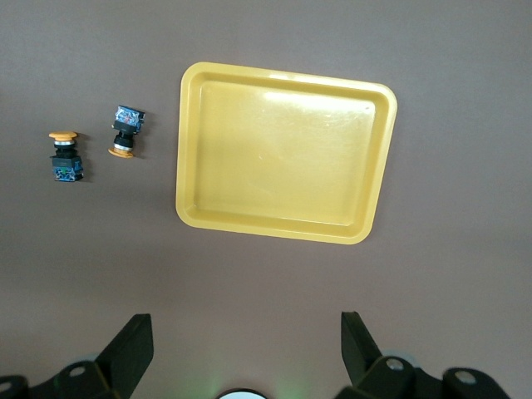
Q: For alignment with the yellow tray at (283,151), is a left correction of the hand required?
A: No
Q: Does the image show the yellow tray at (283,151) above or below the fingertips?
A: Above
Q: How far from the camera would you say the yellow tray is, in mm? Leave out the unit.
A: 540
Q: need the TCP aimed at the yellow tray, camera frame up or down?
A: up
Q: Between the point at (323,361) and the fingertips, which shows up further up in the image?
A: The fingertips
